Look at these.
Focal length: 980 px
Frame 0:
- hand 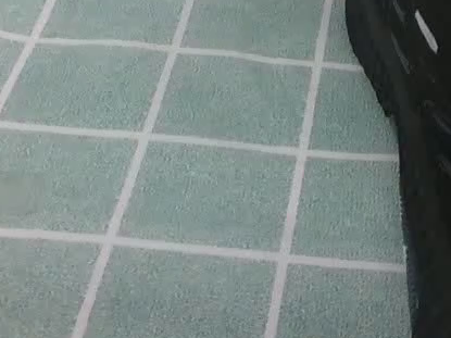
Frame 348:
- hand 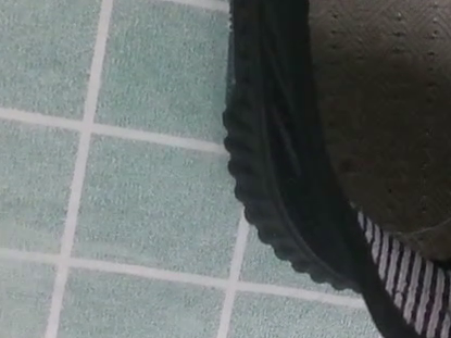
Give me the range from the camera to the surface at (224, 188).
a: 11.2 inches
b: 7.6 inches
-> a
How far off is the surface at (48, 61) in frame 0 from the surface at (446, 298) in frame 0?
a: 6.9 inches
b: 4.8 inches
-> a
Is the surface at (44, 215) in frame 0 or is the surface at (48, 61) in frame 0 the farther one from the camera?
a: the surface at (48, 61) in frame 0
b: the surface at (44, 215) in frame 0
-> a
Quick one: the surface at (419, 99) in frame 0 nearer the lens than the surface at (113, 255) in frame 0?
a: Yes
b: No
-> a
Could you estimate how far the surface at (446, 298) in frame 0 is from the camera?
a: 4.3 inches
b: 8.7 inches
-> b
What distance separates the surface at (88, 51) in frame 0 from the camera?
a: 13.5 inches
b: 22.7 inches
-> a
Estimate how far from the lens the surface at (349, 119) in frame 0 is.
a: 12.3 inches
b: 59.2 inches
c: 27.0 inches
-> a
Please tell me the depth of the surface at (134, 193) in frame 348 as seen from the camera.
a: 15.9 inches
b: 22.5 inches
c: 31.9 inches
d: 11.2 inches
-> d
